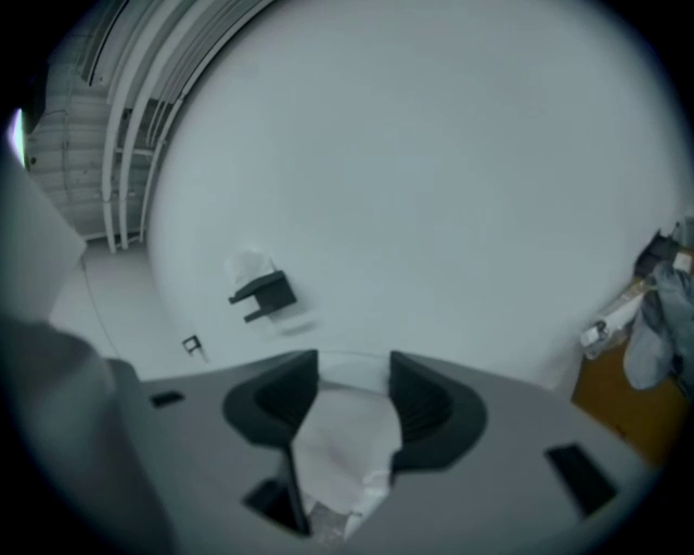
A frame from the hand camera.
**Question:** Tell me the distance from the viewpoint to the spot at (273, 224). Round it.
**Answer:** 40 centimetres

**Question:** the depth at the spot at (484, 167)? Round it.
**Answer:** 22 centimetres

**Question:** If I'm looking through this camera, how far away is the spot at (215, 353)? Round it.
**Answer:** 79 centimetres

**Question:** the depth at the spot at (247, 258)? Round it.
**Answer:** 40 centimetres

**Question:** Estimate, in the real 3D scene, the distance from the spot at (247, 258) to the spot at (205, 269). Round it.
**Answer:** 43 centimetres

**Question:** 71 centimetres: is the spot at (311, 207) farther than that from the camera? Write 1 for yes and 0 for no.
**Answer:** 0

